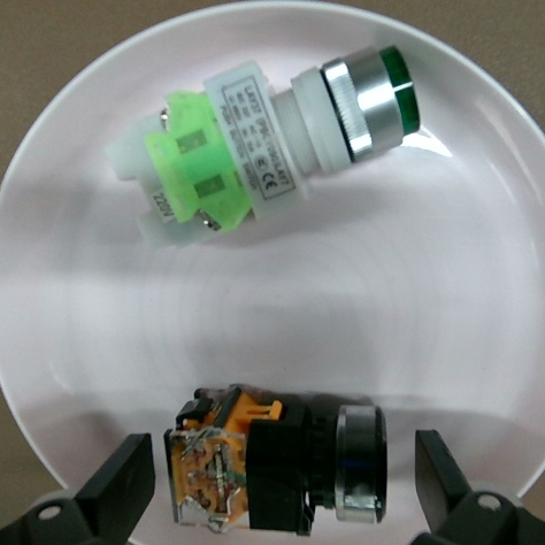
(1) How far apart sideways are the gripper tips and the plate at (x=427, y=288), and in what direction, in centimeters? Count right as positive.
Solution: 4.8
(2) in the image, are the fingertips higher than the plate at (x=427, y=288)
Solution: no
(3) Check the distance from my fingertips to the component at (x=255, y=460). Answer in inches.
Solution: 1.3
